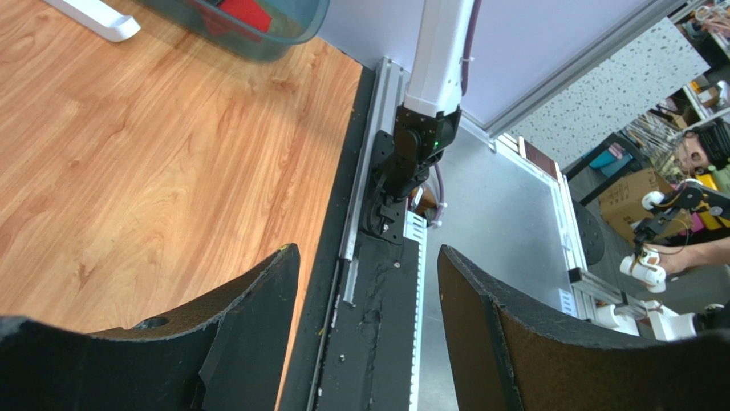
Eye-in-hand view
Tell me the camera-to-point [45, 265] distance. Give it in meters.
0.31 m.

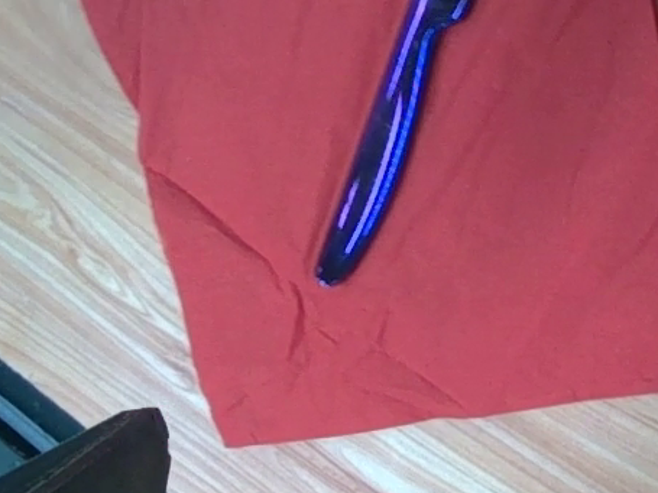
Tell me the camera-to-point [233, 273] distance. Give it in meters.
0.35 m.

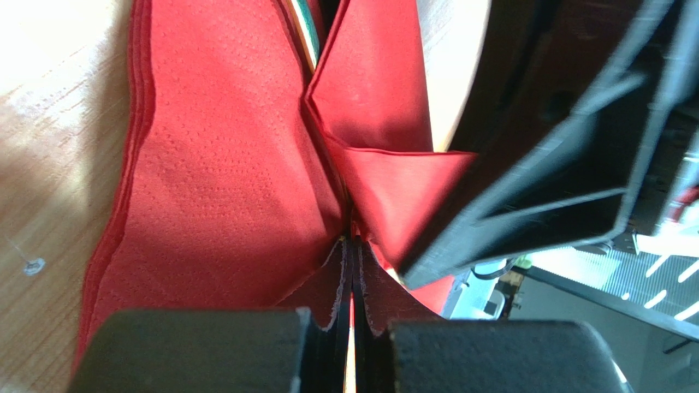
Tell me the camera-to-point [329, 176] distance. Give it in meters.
0.12 m.

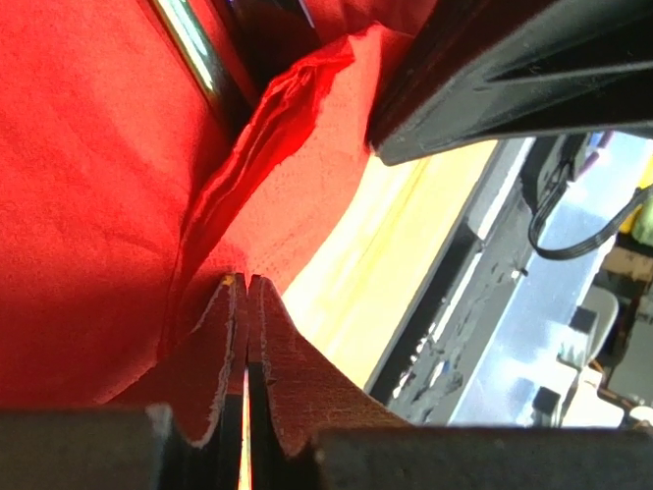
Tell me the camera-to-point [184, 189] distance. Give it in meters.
0.12 m.

